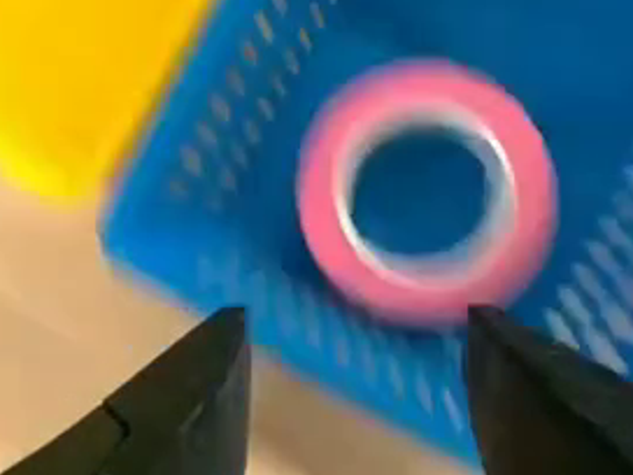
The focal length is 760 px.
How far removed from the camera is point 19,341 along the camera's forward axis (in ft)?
0.713

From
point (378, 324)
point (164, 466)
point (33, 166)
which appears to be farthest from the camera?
point (378, 324)

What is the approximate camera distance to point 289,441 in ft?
0.691

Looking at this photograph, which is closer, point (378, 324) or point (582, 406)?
point (582, 406)

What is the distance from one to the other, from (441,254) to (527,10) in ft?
0.235

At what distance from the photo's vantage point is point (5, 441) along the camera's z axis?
0.713 feet

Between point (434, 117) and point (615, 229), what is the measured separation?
0.053 metres

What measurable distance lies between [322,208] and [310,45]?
54mm

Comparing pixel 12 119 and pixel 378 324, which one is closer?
pixel 12 119

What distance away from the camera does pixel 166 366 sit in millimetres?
84

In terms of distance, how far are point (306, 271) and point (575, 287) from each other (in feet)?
0.224

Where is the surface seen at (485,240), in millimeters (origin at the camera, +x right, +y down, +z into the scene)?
(40, 1, 178)

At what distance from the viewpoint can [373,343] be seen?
0.567ft

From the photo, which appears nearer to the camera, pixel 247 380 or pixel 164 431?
pixel 164 431

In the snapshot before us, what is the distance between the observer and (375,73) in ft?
0.681

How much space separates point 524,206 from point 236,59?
2.94 inches

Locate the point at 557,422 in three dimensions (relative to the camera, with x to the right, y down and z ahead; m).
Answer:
(0.024, 0.019, 0.077)

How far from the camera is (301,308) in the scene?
17.2 cm

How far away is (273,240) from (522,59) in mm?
84

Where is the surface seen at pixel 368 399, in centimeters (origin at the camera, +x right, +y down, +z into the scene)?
(1.0, 3.2, 15.2)

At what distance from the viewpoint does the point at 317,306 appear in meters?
0.179

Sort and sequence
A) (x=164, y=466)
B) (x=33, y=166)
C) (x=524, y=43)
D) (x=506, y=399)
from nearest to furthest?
(x=164, y=466) < (x=506, y=399) < (x=33, y=166) < (x=524, y=43)

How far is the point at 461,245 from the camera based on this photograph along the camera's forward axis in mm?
184
